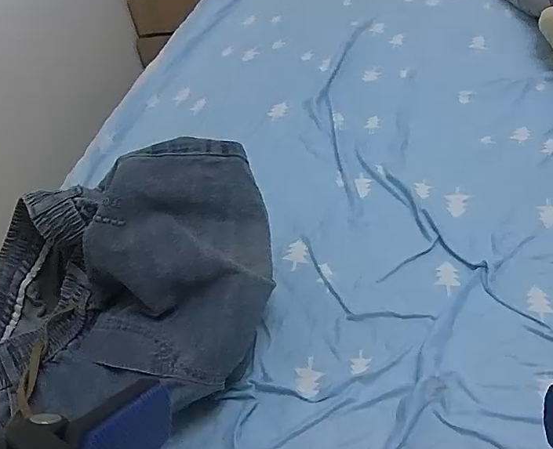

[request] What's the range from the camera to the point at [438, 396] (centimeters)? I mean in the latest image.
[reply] 51.9 cm.
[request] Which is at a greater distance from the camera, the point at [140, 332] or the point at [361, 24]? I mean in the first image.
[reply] The point at [361, 24].
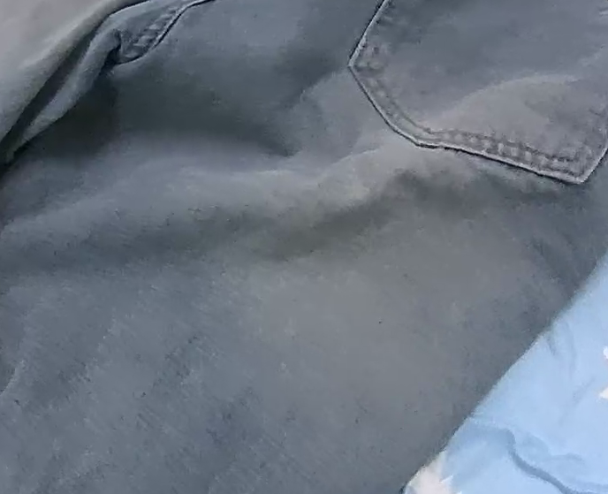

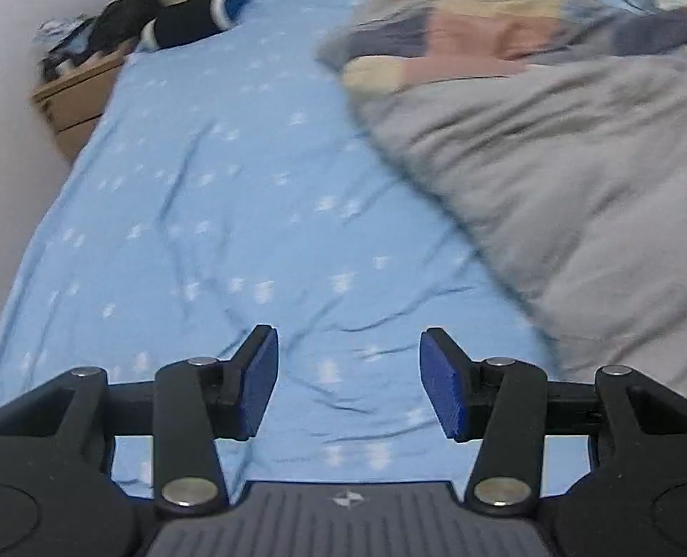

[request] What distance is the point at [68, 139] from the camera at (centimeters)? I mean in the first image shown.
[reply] 149.7 cm.
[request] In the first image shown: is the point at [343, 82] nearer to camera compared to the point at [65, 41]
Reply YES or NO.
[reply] YES.
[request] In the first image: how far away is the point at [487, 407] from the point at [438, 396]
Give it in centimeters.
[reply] 4.8 cm.
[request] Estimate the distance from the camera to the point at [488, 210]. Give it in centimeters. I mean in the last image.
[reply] 53.0 cm.
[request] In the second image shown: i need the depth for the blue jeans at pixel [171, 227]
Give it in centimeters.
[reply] 30.1 cm.
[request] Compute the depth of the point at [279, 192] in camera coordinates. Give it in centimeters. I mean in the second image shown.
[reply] 29.7 cm.
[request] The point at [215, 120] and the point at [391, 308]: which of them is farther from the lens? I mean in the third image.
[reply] The point at [215, 120].
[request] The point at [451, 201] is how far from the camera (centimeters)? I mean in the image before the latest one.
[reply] 27.6 cm.
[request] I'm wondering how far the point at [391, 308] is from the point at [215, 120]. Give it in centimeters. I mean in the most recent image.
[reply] 62.0 cm.
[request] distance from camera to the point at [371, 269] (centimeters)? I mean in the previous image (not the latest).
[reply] 28.6 cm.
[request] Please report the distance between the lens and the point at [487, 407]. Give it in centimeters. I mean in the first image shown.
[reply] 50.1 cm.
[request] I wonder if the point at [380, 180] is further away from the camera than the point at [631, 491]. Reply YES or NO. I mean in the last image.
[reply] YES.
